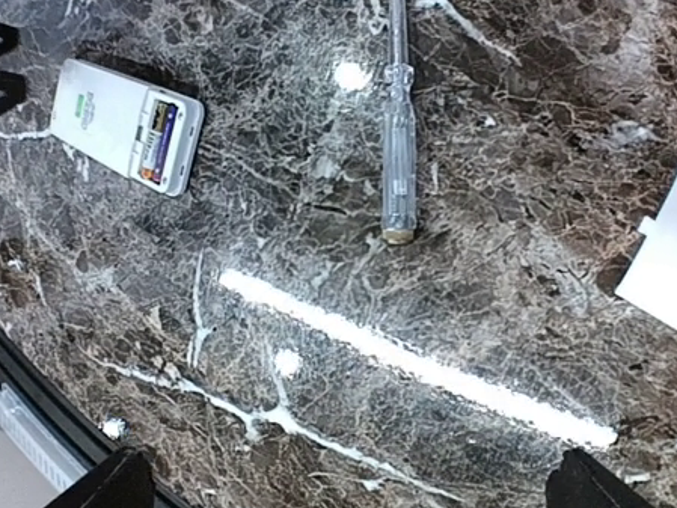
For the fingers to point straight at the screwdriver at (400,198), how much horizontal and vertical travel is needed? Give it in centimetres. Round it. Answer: 2 cm right / 1 cm up.
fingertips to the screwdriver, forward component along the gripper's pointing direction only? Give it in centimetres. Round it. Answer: 13 cm.
